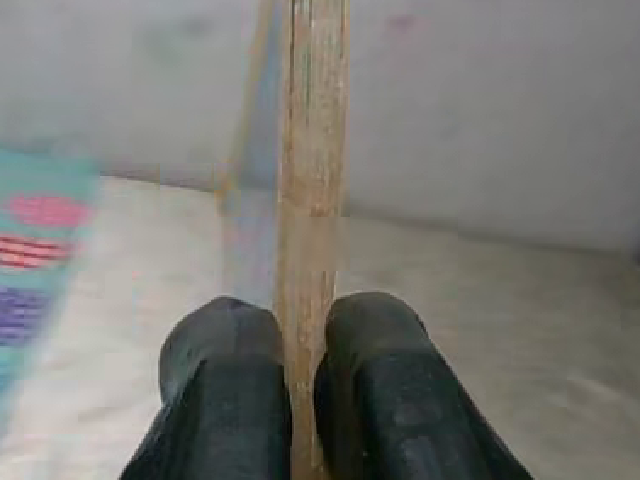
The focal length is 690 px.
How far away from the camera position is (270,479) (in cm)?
6.1

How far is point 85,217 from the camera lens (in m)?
1.097

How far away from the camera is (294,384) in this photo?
0.087 m

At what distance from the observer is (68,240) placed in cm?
100.7

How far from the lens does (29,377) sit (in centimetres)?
69.3

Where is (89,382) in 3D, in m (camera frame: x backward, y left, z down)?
(-0.716, 0.250, 0.155)

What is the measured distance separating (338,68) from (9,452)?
609 millimetres

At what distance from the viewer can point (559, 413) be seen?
90.9cm

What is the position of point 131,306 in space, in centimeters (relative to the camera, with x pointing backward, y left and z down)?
(-88.4, 24.8, 8.8)

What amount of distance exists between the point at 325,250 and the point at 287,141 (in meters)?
0.015

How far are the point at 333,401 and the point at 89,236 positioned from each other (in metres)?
1.026

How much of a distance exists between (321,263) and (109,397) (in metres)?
0.669

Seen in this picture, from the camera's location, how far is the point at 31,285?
2.813 ft

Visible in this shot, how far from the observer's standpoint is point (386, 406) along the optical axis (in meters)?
0.069

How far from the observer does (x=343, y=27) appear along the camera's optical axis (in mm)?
97

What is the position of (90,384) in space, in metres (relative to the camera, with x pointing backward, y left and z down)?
(-0.713, 0.247, 0.156)
